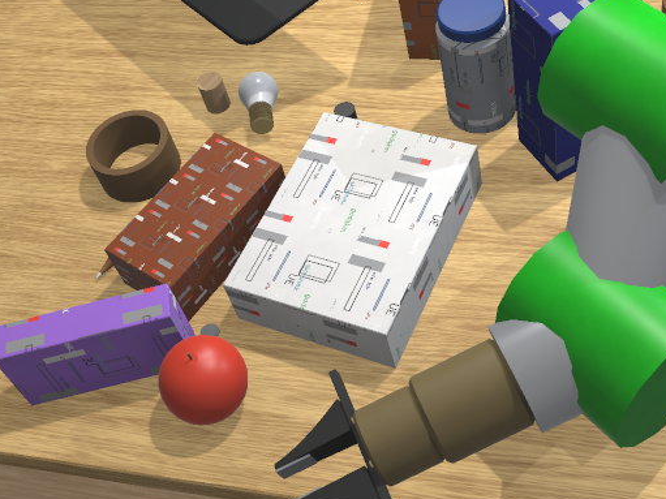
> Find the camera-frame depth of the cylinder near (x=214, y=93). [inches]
47.2 in.
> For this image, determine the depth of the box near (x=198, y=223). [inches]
41.5 in.
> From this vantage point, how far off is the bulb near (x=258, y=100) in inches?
46.2 in.
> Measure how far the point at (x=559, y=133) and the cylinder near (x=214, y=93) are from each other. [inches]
15.5 in.
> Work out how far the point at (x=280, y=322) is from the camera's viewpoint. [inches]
40.1 in.
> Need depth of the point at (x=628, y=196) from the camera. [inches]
27.9 in.
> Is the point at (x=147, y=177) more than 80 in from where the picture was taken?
No.
